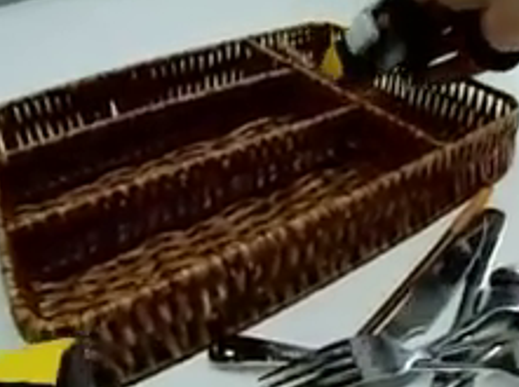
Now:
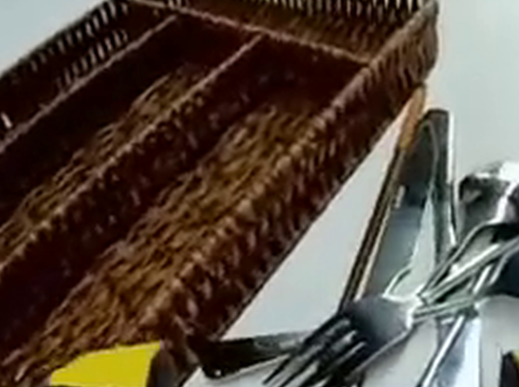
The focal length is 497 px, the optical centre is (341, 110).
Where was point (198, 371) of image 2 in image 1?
[203, 354]
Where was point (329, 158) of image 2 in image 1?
[385, 218]
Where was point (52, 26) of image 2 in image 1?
[180, 46]
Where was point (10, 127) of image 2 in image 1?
[115, 113]
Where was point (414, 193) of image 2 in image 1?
[452, 269]
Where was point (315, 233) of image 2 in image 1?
[353, 278]
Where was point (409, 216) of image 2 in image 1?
[441, 287]
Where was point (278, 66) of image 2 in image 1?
[367, 137]
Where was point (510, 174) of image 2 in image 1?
out of view
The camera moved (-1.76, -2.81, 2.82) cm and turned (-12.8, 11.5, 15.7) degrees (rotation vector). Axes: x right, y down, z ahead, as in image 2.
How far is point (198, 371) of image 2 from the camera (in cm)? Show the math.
Match in image 1: (203, 354)
Lens distortion: too large to triangulate
Depth ≈ 19.5 cm
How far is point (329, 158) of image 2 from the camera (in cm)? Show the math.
Match in image 1: (385, 218)
Lens distortion: small
Corrected for the turn = (385, 218) rotated by (12.8, -11.5, -15.7) degrees = (298, 104)
Shift in y = 104 − 158 = -54 px
Pixels from centre = 104 − 110 = -6 px
Depth = (focal length × move down − pixels from centre × move ahead) ÷ shift = (497 × (-2.81) − (-6) × 2.82) ÷ (-54) = (-1396.57 − (-16.92)) ÷ (-54) = -1379.65 ÷ (-54) = 25.5 cm
